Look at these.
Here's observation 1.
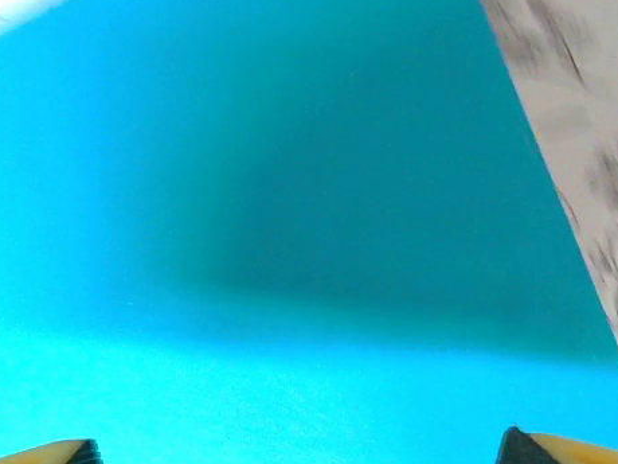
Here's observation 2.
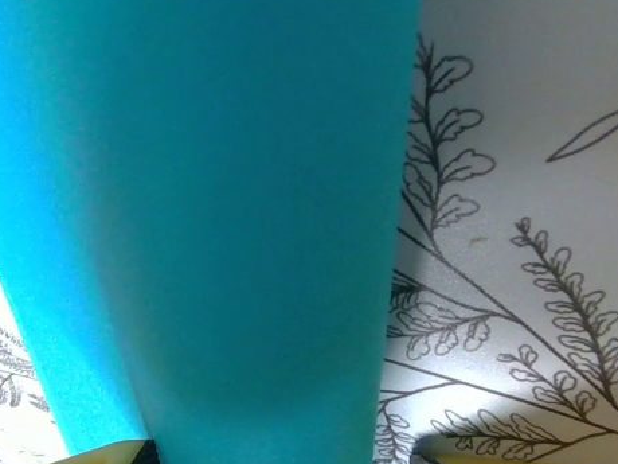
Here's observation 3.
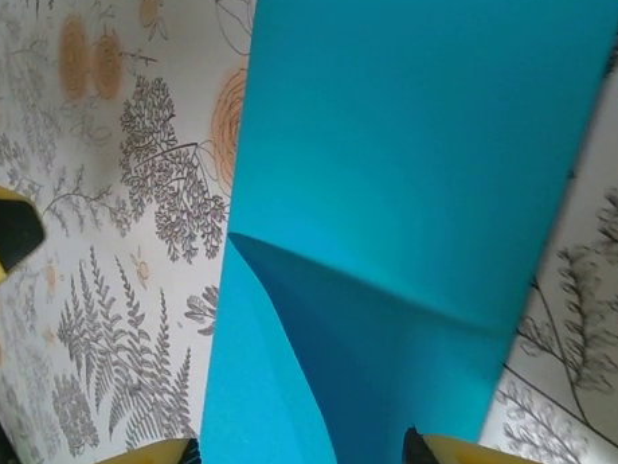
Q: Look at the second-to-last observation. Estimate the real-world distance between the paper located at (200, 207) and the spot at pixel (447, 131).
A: ~3.1cm
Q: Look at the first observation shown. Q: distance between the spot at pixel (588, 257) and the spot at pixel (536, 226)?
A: ~1.5cm
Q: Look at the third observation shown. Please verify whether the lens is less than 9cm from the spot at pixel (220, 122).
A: Nope
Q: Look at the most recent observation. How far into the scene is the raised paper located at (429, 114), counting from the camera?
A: ~11.6cm
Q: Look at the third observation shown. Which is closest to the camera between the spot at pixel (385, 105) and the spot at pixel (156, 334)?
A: The spot at pixel (385, 105)
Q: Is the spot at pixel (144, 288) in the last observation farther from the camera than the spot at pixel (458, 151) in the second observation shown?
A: Yep
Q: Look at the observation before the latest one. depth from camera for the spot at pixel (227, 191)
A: ~6.5cm
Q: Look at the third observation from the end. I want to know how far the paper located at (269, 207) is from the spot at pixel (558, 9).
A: ~8.1cm
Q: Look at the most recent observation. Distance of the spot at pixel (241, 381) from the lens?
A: ~17.5cm
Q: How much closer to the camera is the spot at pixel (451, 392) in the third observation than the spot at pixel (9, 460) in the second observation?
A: 5.6cm
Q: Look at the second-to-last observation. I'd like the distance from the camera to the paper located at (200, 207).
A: ~6.7cm
